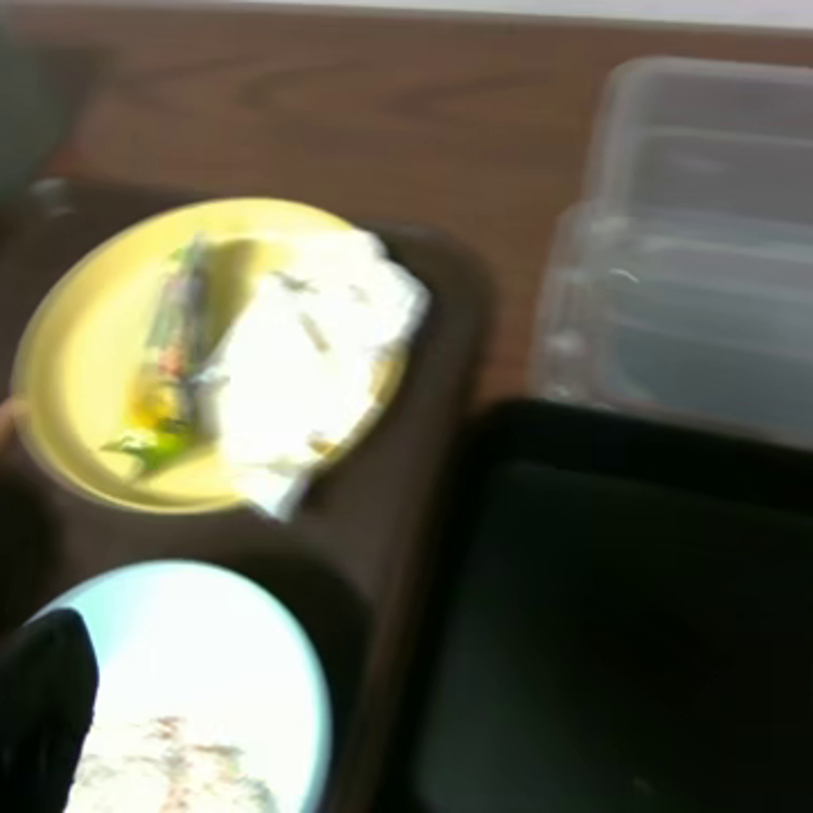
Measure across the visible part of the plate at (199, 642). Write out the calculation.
Actual size: about 10.6 cm
Opposite edges: (64, 594), (330, 729)
Apparent size = sqrt((330 - 64)^2 + (729 - 594)^2) = 298 px
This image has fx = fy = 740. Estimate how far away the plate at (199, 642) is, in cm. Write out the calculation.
Distance = focal length * actual size / apparent size = 740 * 10.6 / 298 = 26.3 cm
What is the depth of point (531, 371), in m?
0.361
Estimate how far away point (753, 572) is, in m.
0.302
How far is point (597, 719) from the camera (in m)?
0.276
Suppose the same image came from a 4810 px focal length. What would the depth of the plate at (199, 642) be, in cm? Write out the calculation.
Distance = focal length * actual size / apparent size = 4810 * 10.6 / 298 = 171.1 cm
